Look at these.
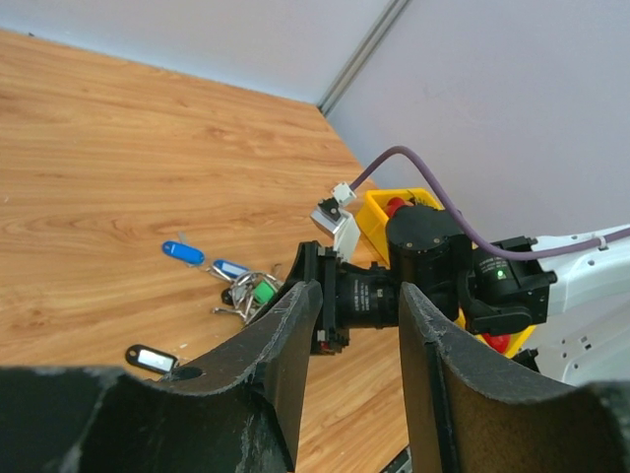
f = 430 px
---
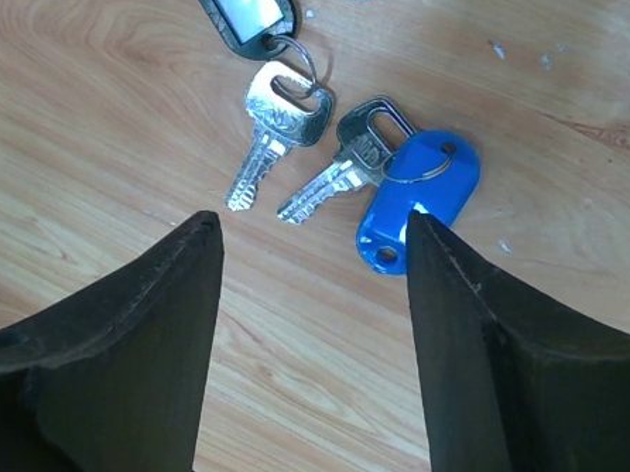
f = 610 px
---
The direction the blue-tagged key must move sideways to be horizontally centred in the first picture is right.
